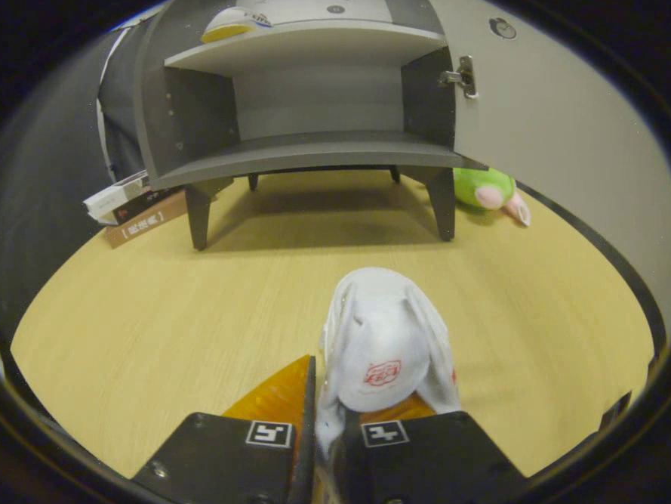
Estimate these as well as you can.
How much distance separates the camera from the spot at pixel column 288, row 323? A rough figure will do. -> 20 centimeters
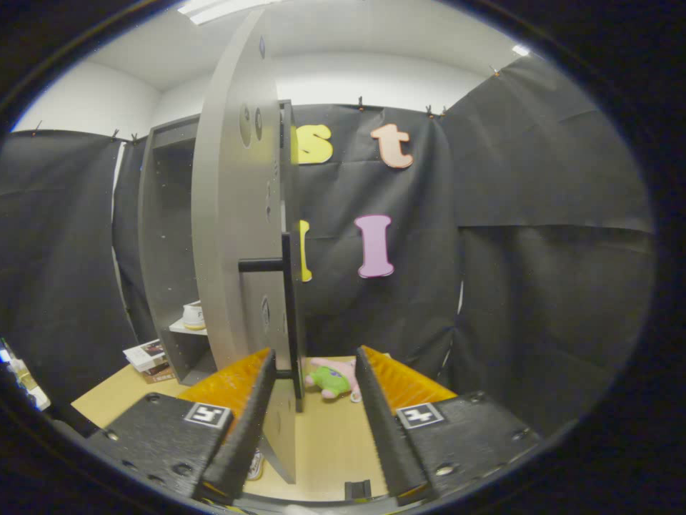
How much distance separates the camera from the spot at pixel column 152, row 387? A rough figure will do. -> 49 centimeters
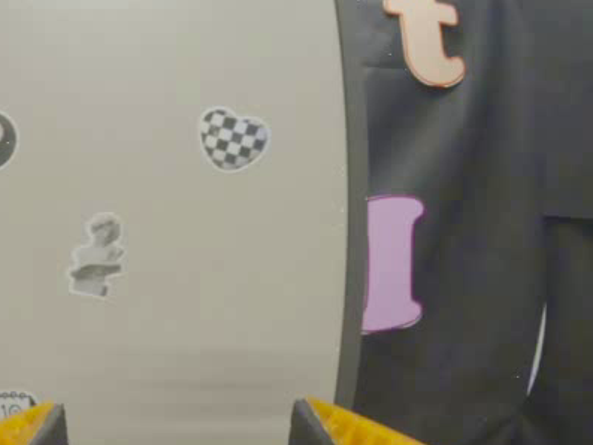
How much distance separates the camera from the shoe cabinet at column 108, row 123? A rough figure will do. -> 31 centimeters
